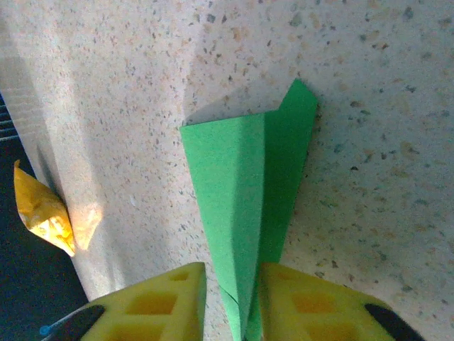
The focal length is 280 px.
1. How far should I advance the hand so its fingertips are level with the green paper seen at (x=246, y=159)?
About 3.3 centimetres.
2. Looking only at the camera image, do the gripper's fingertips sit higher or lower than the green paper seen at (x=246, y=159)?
Lower.
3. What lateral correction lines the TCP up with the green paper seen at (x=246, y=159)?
0.6 centimetres right.
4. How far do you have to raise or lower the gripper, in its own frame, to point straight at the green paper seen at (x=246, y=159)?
2.8 centimetres up.
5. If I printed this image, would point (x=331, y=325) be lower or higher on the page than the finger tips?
Lower.
